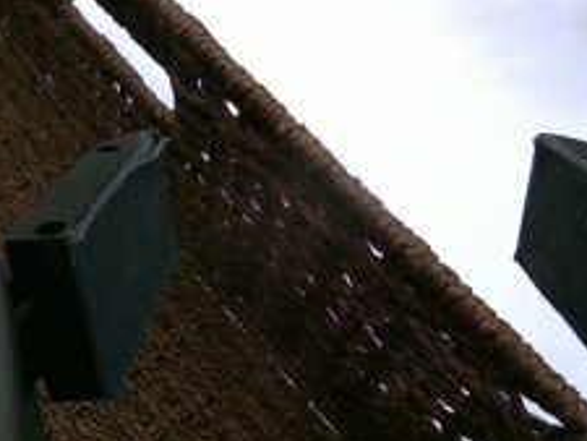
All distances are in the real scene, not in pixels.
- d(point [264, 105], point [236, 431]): 128 mm.
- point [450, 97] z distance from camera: 340 mm.
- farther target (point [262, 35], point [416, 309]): Point [262, 35].
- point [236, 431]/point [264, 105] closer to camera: Point [264, 105].
